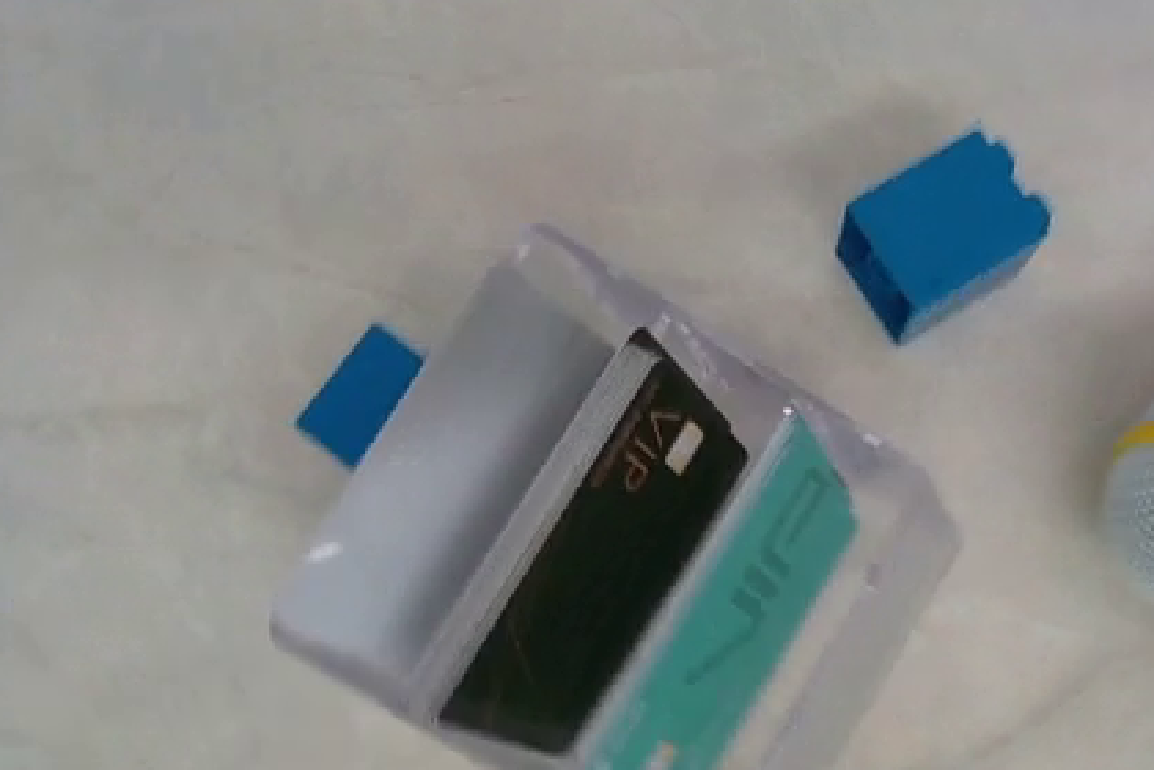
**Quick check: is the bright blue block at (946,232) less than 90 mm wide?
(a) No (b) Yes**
b

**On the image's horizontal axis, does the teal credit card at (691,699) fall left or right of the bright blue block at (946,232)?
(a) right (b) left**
b

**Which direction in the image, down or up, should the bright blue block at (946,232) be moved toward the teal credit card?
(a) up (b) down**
b

